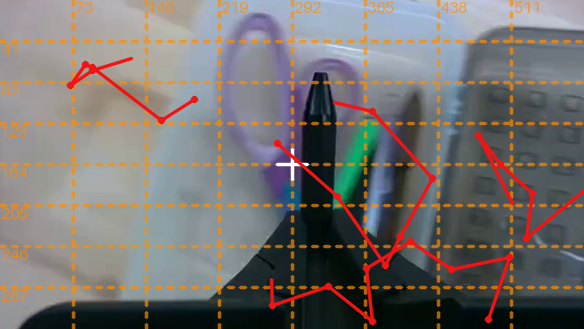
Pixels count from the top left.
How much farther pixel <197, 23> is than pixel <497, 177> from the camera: 30 mm.
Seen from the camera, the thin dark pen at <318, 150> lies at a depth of 99 mm.
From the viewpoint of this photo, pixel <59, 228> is 205 mm away.
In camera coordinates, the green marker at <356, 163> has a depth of 186 mm.
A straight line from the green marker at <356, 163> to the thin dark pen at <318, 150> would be 91 mm long.
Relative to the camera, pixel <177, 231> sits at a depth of 199 mm.
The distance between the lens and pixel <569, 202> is 180 mm.
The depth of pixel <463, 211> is 187 mm.
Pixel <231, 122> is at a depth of 205 mm.
